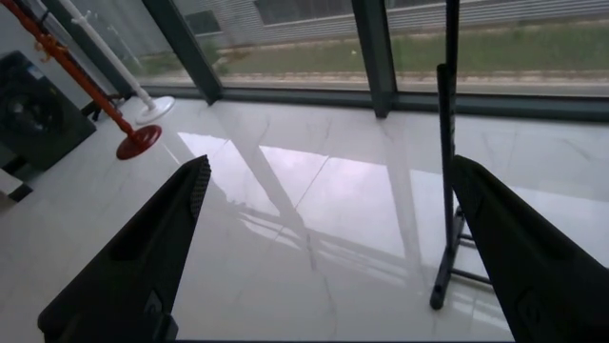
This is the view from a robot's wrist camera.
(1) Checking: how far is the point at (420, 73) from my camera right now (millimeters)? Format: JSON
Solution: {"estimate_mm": 1323}
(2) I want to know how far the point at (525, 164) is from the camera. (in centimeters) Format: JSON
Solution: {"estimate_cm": 105.2}
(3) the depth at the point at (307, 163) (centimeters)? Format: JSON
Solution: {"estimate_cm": 134.4}
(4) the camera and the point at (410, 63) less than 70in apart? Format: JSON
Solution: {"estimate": true}
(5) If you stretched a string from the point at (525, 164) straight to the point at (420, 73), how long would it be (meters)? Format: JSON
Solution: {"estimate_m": 0.542}
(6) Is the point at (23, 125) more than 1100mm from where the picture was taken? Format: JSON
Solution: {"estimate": true}
